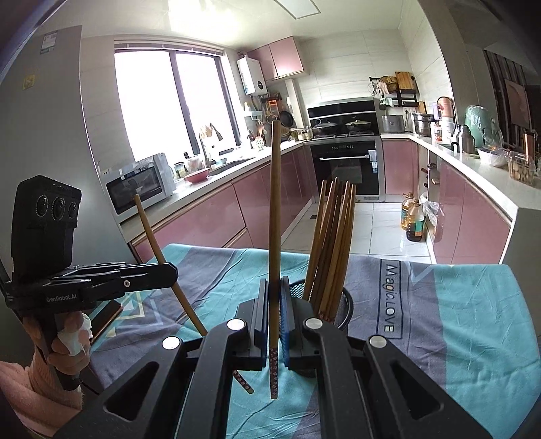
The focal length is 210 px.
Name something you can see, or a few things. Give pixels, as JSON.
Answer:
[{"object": "black mesh holder", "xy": [344, 304]}]

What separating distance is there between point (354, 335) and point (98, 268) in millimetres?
311

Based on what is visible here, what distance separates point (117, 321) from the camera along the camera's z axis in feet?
1.154

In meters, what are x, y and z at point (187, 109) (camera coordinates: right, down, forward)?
(-0.810, -1.204, 1.619)

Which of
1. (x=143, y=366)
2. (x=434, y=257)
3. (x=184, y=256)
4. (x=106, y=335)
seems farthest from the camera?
(x=434, y=257)

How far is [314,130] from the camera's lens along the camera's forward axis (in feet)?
7.554

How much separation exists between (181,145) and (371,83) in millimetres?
2385

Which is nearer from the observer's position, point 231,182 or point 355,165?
point 231,182

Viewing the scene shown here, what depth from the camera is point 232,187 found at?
123.8 cm

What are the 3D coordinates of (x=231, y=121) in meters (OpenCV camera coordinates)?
(-0.491, -1.368, 2.223)

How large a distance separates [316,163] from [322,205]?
230.3 cm

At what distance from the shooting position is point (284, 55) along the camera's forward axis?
193.1 cm

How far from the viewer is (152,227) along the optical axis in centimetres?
78.1

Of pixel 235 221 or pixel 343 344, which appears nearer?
pixel 343 344

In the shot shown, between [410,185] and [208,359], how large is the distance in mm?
2526

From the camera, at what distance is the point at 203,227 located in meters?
1.037

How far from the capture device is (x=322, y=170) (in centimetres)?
233.8

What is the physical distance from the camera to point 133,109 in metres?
1.132
